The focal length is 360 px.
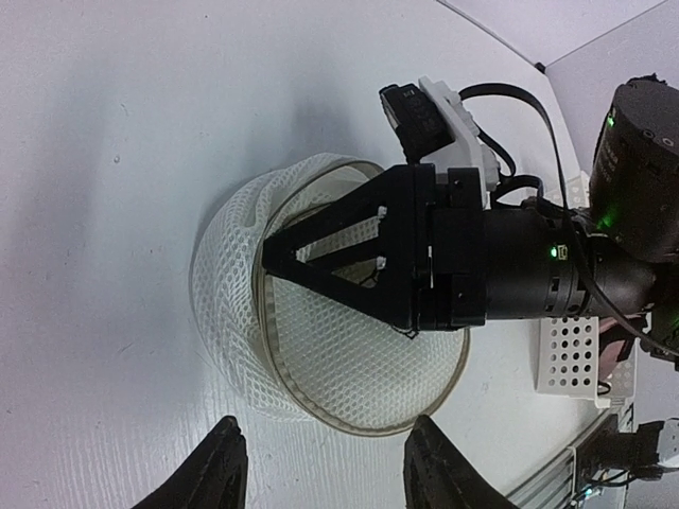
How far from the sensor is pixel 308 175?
0.203 m

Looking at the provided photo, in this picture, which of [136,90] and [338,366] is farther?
[136,90]

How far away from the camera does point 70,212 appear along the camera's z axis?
0.180 metres

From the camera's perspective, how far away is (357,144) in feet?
0.997

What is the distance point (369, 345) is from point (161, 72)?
23.9cm

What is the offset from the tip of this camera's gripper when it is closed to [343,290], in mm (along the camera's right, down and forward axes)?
(6, -36, 56)

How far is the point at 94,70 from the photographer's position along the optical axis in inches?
7.93

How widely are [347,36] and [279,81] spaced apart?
4.64 inches

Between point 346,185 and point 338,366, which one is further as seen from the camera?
point 346,185

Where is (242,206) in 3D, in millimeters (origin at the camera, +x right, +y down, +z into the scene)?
(-49, -24, 197)

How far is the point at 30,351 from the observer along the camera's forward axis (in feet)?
0.495

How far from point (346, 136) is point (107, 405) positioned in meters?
0.269

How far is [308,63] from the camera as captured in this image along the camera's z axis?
0.984 ft

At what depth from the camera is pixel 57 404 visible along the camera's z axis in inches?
5.97

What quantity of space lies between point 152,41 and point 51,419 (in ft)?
0.891

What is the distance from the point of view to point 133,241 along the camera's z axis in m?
0.198

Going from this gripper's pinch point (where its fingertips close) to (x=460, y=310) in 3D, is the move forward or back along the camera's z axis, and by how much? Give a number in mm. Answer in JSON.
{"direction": "forward", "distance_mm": 34}

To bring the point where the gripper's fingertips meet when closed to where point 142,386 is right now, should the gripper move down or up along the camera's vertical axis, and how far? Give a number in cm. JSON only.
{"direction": "down", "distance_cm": 2.7}

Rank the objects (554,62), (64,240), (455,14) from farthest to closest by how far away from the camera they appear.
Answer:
(554,62)
(455,14)
(64,240)

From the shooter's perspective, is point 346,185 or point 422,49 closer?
point 346,185

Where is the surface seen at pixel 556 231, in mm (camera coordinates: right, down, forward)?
(103, -8, 144)

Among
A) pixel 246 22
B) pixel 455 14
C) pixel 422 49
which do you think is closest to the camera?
pixel 246 22

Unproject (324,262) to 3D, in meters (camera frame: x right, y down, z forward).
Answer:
(-0.003, 0.006, 0.175)

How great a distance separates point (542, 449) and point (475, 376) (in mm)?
189

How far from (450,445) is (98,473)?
0.652ft

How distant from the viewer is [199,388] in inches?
7.78

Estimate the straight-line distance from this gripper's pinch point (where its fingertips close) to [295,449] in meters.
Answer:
0.149
